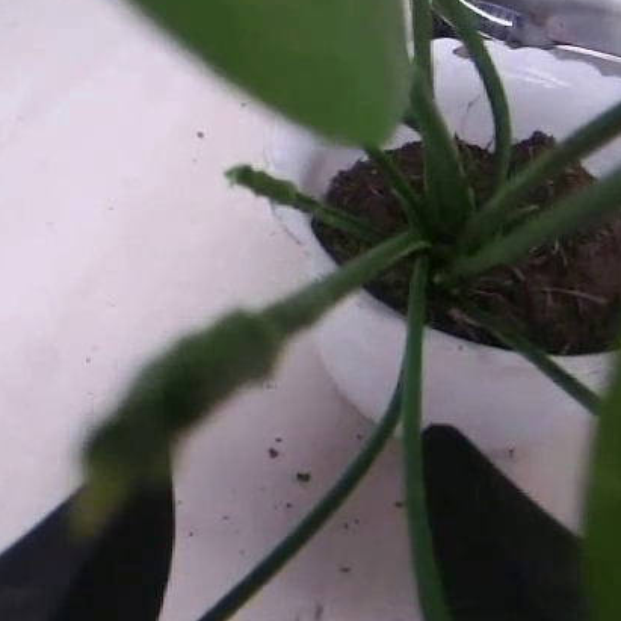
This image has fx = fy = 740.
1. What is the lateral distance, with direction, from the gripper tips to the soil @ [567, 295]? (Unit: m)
0.07 m to the right.
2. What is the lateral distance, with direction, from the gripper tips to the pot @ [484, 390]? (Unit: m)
0.04 m to the right.
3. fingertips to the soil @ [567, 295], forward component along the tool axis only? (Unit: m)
About 0.08 m along the axis.
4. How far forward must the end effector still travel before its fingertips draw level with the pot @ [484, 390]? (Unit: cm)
Still 5 cm.
